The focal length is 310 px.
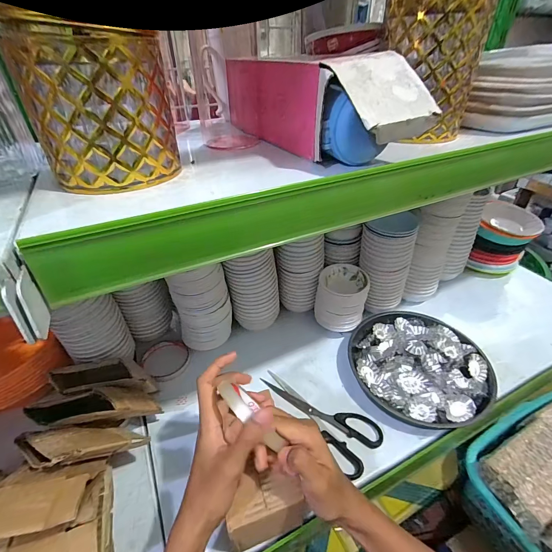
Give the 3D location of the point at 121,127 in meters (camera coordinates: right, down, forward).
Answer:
(-0.107, -0.102, 0.217)

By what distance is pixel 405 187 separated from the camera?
0.289 metres

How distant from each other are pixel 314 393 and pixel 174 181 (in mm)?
383

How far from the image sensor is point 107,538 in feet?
1.089

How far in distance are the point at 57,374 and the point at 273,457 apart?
0.321 metres

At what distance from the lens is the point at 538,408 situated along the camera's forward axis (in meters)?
0.523

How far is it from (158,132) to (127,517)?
1.401 ft

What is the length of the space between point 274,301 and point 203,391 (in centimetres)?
28.1

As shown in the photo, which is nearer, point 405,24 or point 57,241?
point 57,241

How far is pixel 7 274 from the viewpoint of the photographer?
0.168 meters

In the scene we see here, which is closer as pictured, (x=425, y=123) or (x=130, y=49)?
(x=130, y=49)

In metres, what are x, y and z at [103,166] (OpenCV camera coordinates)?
(-0.123, -0.078, 0.224)

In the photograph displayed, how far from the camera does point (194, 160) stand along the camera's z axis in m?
0.302

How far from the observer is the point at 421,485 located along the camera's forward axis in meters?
0.505

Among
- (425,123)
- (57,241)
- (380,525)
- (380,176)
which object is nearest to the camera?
(57,241)

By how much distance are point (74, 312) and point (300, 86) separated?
42.0cm

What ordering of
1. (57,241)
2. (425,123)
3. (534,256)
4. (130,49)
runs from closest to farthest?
(57,241), (130,49), (425,123), (534,256)

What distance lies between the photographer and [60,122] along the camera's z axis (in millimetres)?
207

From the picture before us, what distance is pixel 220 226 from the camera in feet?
0.714

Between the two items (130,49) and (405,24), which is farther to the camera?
(405,24)

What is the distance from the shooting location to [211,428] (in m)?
0.305

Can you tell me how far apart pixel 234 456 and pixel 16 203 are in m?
0.262

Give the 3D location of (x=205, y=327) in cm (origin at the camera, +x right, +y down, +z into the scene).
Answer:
(-11.7, 8.5, 52.0)
